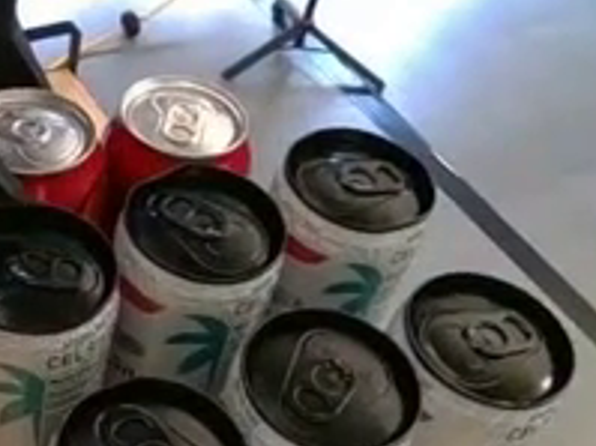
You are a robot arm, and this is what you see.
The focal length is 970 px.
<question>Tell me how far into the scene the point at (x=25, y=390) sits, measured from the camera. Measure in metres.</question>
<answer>0.29 m</answer>
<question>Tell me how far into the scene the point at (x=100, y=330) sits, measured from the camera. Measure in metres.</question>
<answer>0.29 m</answer>
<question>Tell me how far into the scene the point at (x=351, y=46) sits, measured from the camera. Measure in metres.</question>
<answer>2.64 m</answer>
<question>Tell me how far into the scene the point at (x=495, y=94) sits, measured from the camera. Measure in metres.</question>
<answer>2.64 m</answer>
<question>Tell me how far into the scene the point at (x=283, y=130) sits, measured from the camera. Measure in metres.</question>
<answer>2.31 m</answer>
